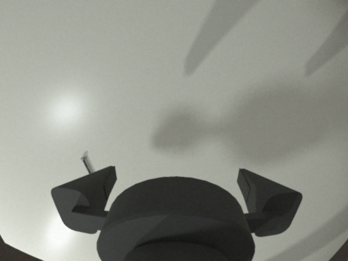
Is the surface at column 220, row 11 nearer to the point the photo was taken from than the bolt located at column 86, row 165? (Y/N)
Y
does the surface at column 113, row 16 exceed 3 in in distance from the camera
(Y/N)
Y
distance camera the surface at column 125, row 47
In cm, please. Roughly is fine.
That's 16 cm.
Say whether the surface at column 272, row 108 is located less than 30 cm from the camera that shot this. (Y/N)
Y
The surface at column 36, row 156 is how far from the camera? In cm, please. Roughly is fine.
About 20 cm from the camera.
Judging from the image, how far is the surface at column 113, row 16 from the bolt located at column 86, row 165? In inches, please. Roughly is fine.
6 in
